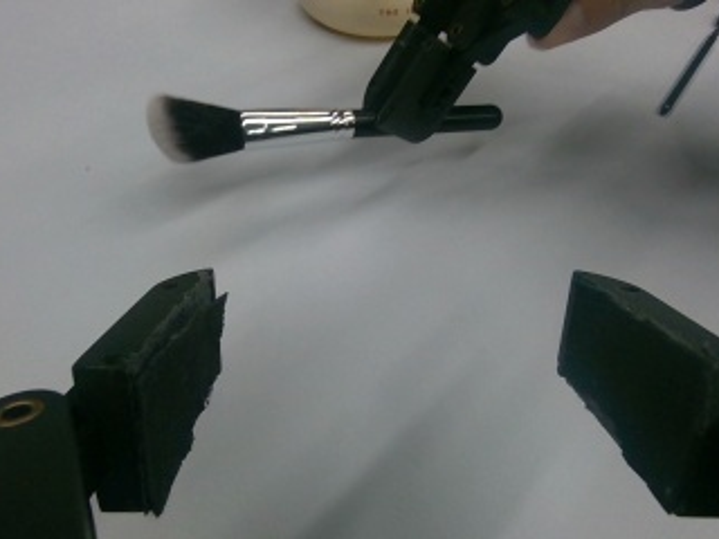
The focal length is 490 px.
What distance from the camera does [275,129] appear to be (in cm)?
19.9

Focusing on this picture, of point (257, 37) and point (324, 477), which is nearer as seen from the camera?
point (324, 477)

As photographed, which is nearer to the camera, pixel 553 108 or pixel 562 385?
pixel 562 385

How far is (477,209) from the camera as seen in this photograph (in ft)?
0.763

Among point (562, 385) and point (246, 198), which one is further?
point (246, 198)

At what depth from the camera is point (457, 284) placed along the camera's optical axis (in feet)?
0.672

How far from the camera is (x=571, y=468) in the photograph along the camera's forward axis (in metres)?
0.162

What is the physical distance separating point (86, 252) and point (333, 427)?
0.126 meters

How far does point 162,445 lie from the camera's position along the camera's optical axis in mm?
72

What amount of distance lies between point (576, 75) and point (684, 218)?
124mm

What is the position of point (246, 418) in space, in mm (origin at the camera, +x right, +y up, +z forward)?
(-38, -50, 163)

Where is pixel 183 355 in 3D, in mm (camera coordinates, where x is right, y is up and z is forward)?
(-29, -14, 78)

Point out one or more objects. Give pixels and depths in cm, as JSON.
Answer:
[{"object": "brush", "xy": [241, 122], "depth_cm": 19.4}]

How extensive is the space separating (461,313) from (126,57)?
0.251 m

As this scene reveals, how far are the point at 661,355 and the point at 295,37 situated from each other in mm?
305

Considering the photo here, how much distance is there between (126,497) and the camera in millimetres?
69

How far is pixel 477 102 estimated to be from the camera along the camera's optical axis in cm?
28.6

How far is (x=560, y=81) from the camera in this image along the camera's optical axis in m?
0.305
